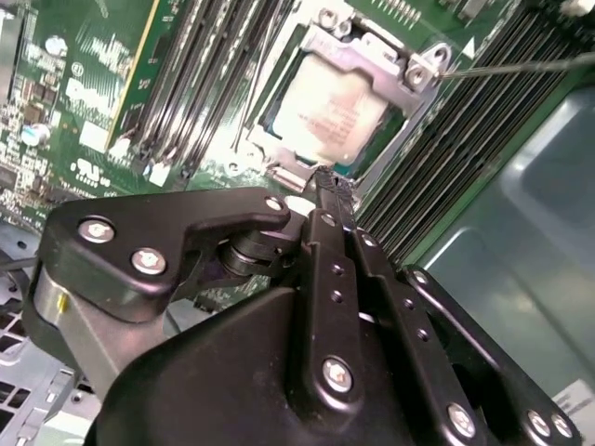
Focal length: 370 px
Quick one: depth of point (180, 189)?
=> It's about 17.5 centimeters away.
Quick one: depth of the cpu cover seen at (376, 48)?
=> It's about 15.2 centimeters away.
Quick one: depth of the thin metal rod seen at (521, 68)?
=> It's about 16.3 centimeters away.
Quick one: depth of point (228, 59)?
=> It's about 16.2 centimeters away.
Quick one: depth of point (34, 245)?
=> It's about 22.9 centimeters away.
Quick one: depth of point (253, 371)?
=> It's about 6.4 centimeters away.
